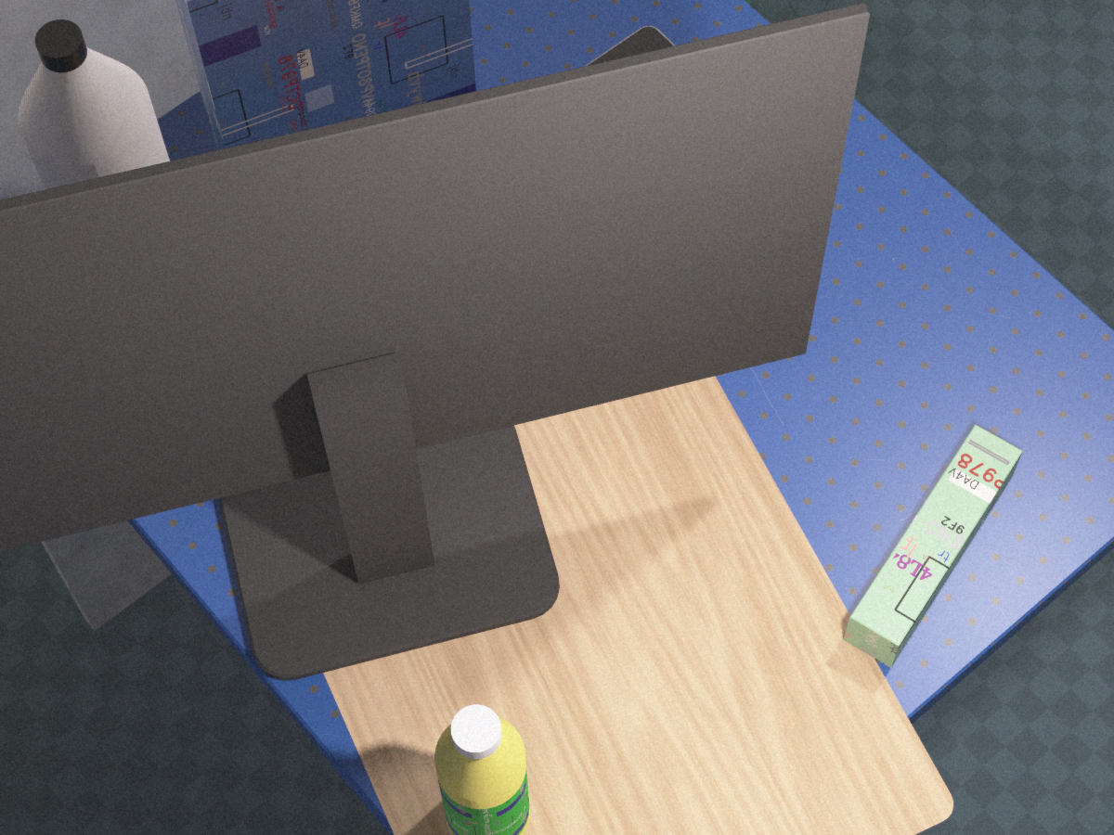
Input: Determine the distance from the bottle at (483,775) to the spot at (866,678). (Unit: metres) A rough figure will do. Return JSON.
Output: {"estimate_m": 0.3}
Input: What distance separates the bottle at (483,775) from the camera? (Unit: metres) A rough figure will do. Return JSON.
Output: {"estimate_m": 1.3}
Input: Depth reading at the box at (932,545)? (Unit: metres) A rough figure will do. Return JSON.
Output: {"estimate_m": 1.5}
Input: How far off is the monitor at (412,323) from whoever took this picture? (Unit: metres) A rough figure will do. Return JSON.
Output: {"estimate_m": 1.3}
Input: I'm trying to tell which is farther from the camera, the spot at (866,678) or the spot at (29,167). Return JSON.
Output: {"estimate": "spot at (29,167)"}
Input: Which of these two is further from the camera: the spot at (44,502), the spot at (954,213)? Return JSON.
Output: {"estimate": "spot at (954,213)"}
